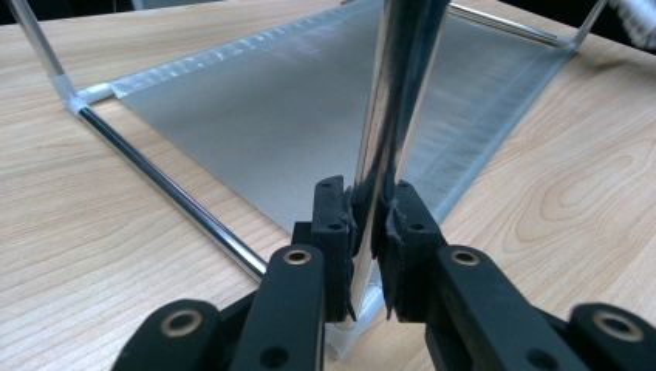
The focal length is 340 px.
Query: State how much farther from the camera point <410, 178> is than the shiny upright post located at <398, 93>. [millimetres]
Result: 160 millimeters farther.
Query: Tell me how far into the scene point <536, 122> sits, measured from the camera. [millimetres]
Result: Somewhere near 293 millimeters.
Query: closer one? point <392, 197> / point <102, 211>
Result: Point <392, 197> is in front.
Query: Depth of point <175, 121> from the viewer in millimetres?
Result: About 254 millimeters from the camera.
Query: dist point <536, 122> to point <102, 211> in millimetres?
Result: I get 335 millimeters.
